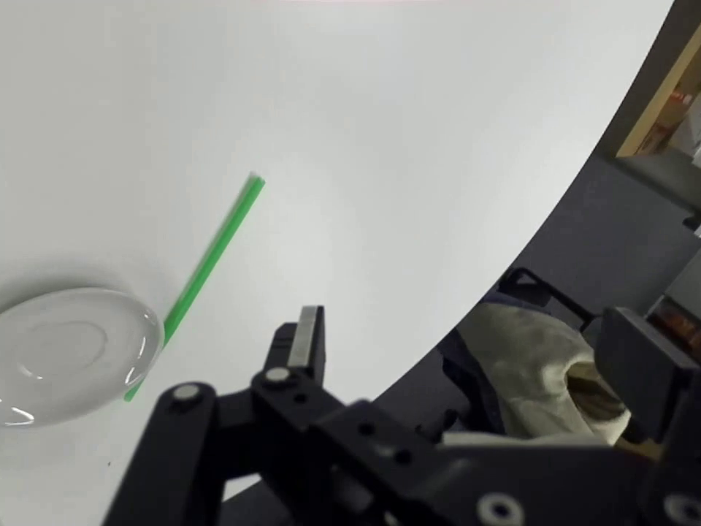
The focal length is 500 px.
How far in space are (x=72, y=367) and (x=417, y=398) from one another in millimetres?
3017

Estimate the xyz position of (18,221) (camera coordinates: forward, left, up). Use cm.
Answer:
(31.9, 20.9, 2.6)

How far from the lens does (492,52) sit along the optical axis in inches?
18.43

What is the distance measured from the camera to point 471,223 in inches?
25.93

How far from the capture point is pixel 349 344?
2.218 feet

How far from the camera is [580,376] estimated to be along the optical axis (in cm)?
142.7

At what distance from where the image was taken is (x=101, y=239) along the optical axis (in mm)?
361

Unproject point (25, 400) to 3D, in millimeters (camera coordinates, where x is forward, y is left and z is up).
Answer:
(395, 253, -107)

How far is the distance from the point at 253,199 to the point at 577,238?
9.536ft

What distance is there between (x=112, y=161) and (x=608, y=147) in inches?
74.69

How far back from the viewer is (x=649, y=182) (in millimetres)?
1987

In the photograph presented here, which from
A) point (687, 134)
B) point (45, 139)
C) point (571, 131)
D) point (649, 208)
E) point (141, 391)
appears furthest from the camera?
point (649, 208)

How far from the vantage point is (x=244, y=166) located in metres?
0.392

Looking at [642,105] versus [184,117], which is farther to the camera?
[642,105]

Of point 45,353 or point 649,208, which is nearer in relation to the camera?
point 45,353

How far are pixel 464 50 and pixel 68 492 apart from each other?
59.0 cm

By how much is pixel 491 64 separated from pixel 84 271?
401mm

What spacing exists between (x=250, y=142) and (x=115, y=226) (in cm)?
11.5

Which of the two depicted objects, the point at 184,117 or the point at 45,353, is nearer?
the point at 184,117

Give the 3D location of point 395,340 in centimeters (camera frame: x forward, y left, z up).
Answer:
(75.1, -6.8, -11.6)

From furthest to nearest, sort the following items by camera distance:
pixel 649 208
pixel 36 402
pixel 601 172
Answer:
pixel 649 208 → pixel 601 172 → pixel 36 402

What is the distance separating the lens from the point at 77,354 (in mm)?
405

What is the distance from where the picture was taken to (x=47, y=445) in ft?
1.522
